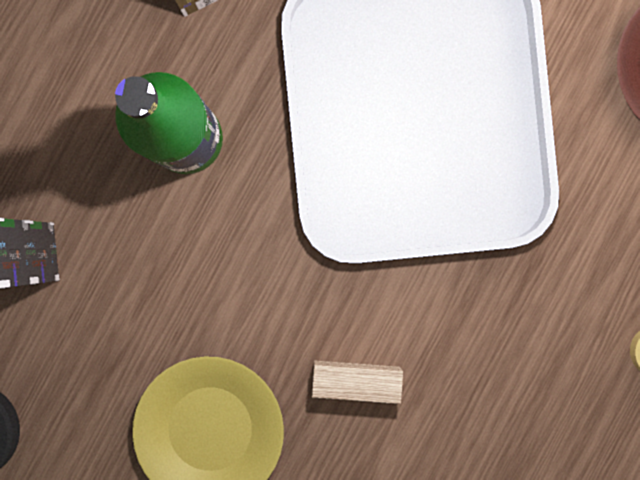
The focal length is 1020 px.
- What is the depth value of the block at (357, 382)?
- About 102.7 centimetres
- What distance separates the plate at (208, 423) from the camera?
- About 106.6 centimetres
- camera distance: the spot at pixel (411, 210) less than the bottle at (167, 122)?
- Nope
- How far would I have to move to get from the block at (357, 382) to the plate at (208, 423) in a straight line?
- About 16.7 centimetres
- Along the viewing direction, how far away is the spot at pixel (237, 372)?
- About 105.3 centimetres
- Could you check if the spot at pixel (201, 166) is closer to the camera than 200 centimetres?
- Yep
